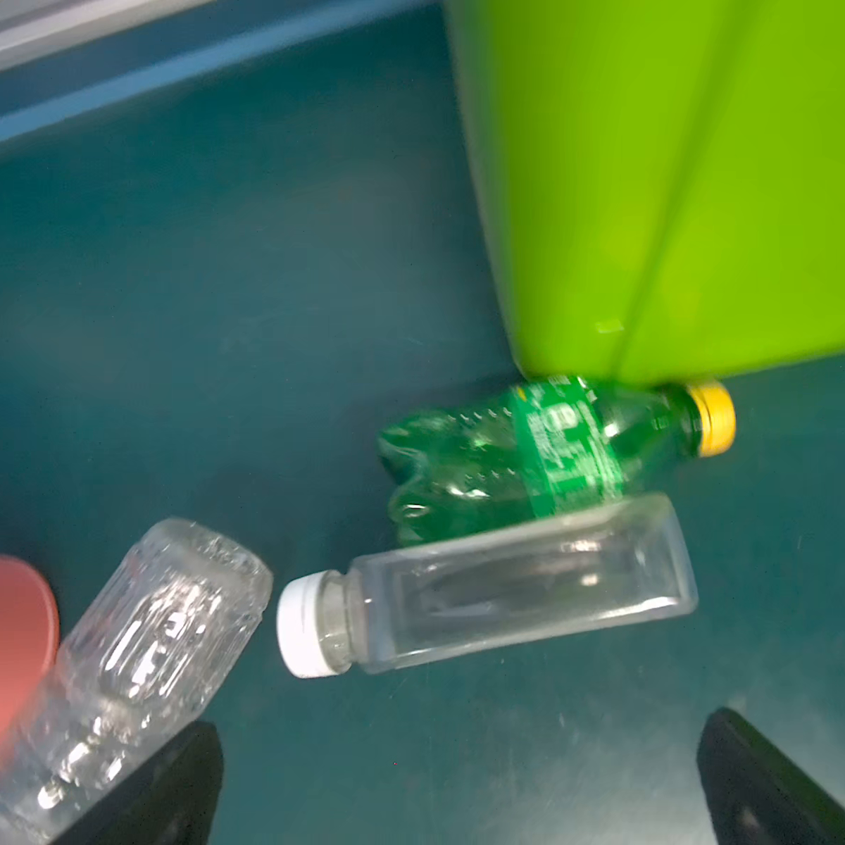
From the camera's view, to reach the bin at pixel <812, 183>, which way must the green bottle at pixel <535, 454> travel horizontally?
=> right
Which vertical direction in image space increases the gripper's clearance from the bin at pixel <812, 183>?
=> down
depth check: moving the green bottle at pixel <535, 454> to the bin at pixel <812, 183>, does it go closer to the camera or farther from it?
=> closer
